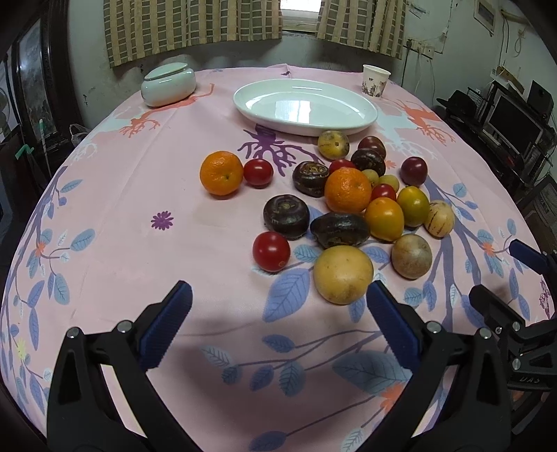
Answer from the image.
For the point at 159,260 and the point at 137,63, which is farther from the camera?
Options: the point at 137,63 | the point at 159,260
the point at 137,63
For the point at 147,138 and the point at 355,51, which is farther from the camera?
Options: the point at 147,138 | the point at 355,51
the point at 355,51
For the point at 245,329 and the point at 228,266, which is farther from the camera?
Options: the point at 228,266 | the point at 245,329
the point at 228,266
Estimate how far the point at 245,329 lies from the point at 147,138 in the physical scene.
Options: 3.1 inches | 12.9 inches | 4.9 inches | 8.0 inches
12.9 inches
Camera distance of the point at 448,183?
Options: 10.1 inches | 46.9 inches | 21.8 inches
10.1 inches
